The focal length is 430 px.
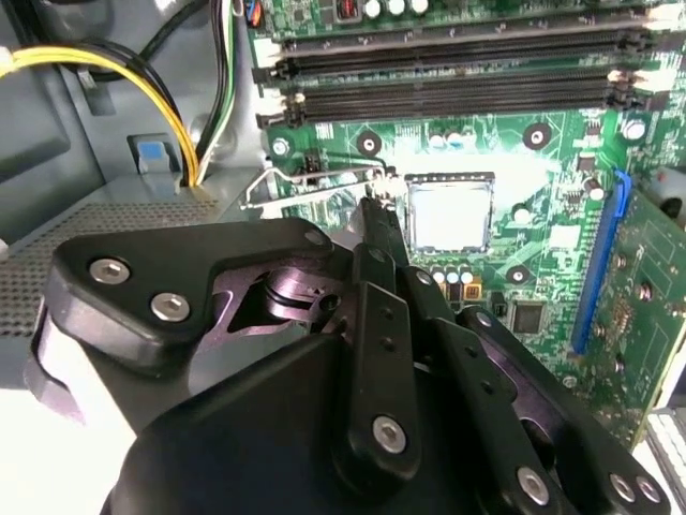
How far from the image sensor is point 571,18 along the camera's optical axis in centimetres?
15.6

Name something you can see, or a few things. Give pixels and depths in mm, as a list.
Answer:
- lever (331, 191): 201 mm

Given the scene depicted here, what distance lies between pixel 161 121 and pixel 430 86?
0.14 m

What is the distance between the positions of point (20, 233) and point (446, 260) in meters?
0.21

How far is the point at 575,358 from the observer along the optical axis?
0.818 feet

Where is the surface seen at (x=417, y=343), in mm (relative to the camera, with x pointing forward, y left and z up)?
(107, -19, -22)

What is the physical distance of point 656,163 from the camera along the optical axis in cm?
18.4

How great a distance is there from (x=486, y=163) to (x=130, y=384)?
0.18m

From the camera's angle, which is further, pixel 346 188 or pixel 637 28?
pixel 346 188

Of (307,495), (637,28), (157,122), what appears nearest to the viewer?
(307,495)

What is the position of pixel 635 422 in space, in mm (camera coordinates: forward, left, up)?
(176, -123, -70)

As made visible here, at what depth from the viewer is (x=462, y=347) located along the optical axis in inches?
3.74

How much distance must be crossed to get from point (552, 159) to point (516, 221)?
34 millimetres

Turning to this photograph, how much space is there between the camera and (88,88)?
0.719ft

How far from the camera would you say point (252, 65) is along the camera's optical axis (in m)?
0.20

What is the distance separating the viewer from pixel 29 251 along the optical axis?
170 mm

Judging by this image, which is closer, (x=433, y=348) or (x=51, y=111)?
(x=433, y=348)

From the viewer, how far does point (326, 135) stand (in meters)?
0.20
